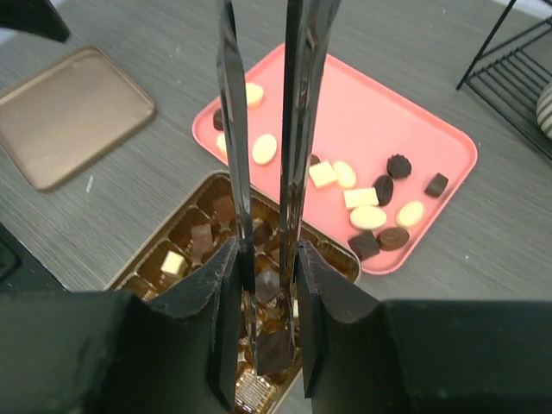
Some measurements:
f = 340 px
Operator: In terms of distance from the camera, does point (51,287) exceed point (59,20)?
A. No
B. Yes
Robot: B. Yes
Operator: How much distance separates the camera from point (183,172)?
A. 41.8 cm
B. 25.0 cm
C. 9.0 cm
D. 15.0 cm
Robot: A. 41.8 cm
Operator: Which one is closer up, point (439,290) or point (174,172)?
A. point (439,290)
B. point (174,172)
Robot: A. point (439,290)
